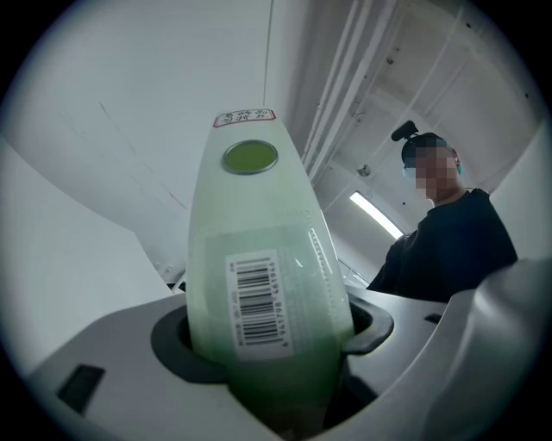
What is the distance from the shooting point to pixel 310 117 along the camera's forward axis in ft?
5.60

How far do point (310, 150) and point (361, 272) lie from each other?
353.2 centimetres

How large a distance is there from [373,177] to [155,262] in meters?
3.49

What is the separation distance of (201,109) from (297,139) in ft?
6.07

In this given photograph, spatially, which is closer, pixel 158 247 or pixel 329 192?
pixel 158 247

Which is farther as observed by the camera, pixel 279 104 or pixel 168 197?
pixel 279 104

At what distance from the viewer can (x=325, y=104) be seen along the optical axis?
1.08 meters

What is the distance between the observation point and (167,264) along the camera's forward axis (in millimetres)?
1203

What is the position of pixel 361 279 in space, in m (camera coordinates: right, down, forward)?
(2.464, 1.671, 3.110)

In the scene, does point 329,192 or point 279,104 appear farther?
point 329,192

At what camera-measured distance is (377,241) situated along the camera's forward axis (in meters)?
2.60

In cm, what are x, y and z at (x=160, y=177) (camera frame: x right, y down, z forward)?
(-74.4, -28.1, 67.0)

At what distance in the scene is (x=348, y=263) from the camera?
3.25m

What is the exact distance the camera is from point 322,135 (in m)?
1.40

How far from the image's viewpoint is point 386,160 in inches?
68.59

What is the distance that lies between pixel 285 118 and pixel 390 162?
1.93 m

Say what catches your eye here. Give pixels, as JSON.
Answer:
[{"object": "board", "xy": [258, 257]}, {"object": "barcode sticker", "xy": [258, 304]}]

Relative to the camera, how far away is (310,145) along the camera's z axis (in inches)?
61.65
